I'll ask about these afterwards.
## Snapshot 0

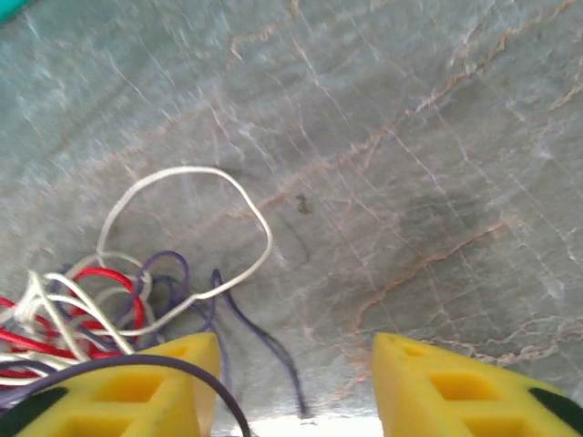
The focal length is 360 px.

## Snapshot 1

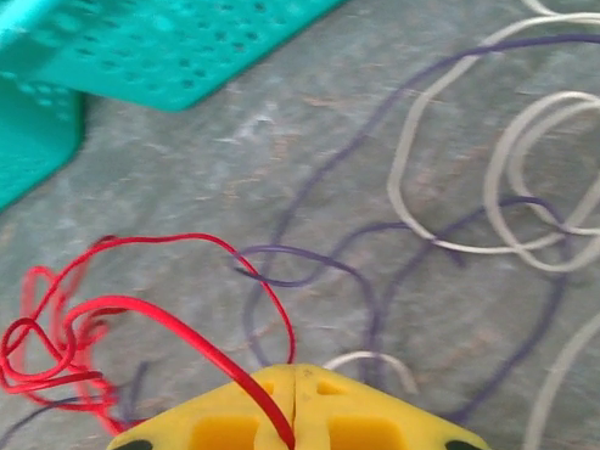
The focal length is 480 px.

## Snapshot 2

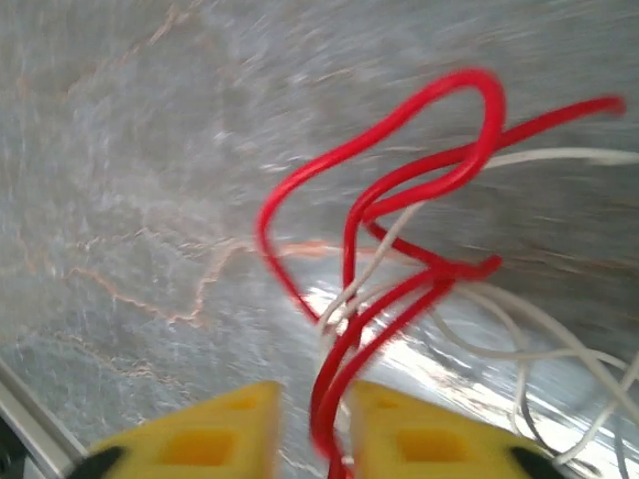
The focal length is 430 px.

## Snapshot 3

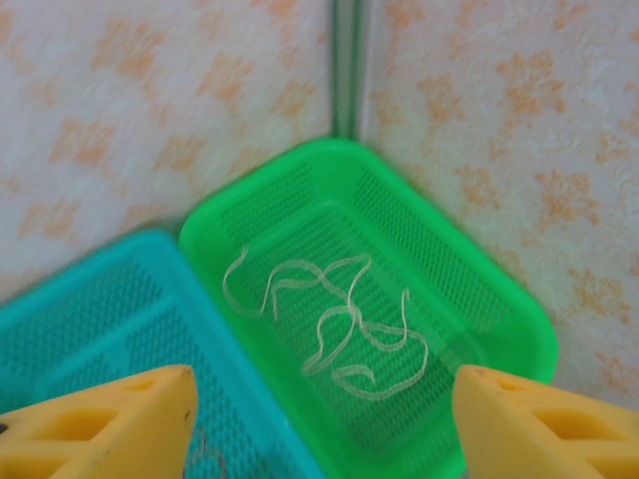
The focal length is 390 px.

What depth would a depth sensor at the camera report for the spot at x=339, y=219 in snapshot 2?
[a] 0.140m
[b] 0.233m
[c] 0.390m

[a] 0.140m

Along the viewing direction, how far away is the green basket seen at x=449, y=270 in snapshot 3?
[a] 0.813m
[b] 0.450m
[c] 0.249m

[b] 0.450m

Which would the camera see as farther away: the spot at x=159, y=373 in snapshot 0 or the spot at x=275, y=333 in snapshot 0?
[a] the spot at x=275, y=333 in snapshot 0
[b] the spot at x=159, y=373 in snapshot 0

[a] the spot at x=275, y=333 in snapshot 0

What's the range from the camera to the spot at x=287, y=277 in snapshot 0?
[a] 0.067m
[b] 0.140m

[b] 0.140m

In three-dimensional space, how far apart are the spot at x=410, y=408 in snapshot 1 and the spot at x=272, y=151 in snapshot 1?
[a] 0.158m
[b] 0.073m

[a] 0.158m

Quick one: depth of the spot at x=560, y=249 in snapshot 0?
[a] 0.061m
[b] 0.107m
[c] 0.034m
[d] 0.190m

[b] 0.107m

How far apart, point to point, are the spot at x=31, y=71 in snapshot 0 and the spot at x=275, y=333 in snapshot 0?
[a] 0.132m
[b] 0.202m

[b] 0.202m

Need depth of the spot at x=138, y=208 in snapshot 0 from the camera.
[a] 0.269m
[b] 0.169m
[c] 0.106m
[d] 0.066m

[b] 0.169m

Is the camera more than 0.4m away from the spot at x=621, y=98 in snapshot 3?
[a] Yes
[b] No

[b] No

